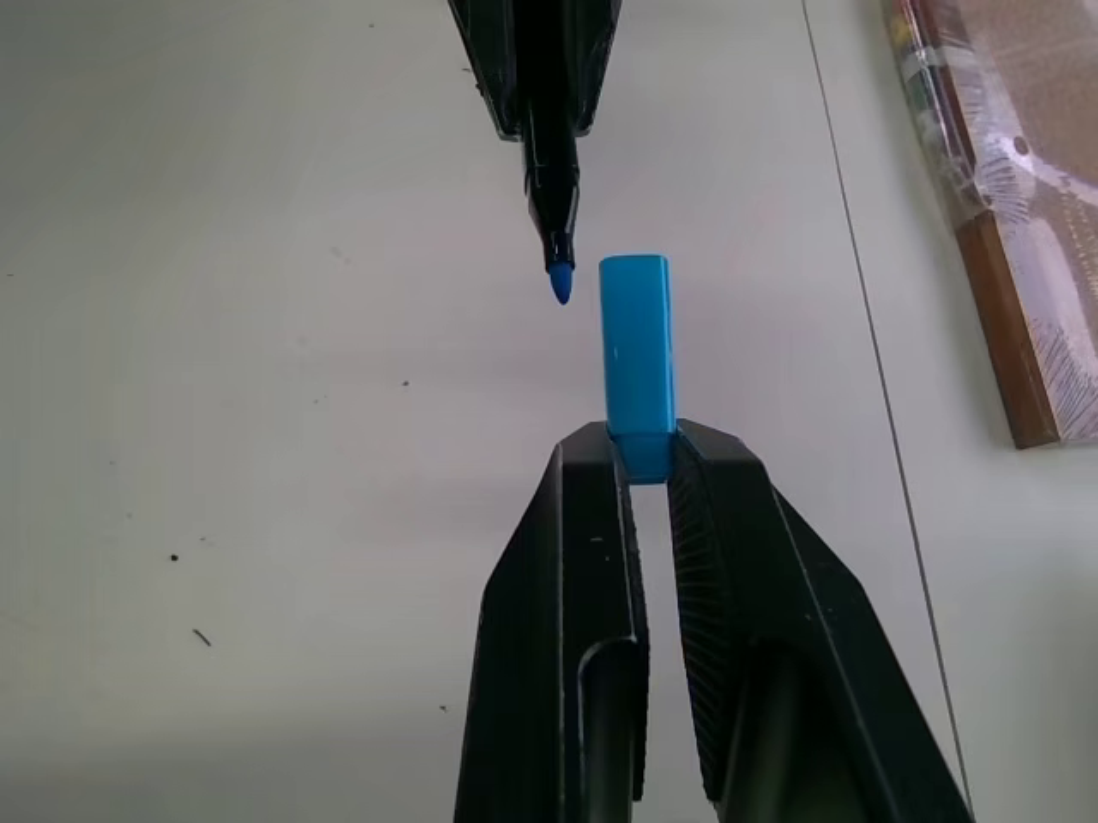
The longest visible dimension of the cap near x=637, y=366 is 3.5 centimeters.
